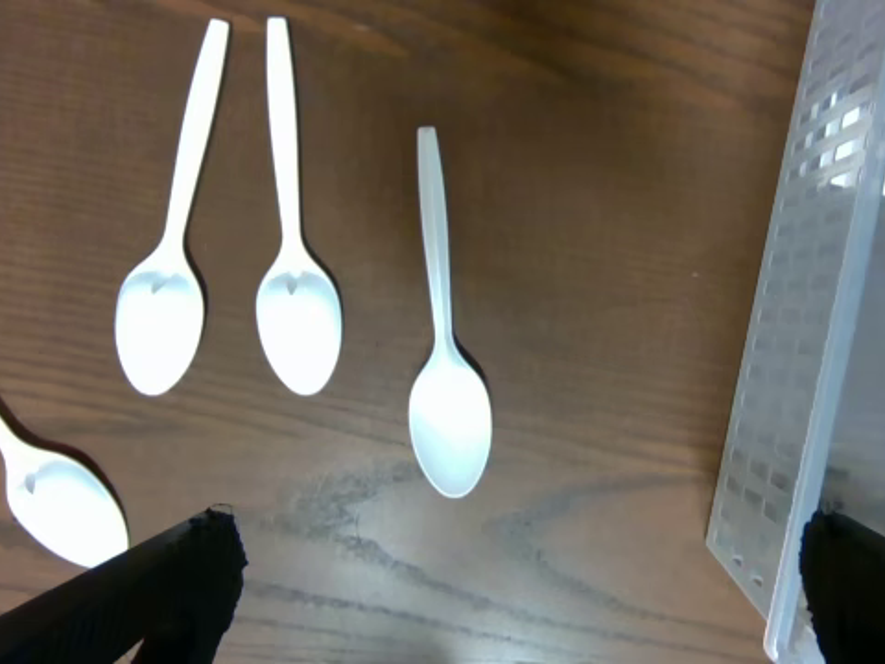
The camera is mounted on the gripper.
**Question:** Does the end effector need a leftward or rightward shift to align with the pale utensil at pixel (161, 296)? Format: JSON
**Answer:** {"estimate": "left"}

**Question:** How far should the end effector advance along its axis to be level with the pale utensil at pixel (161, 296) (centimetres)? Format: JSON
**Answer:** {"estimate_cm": 17.4}

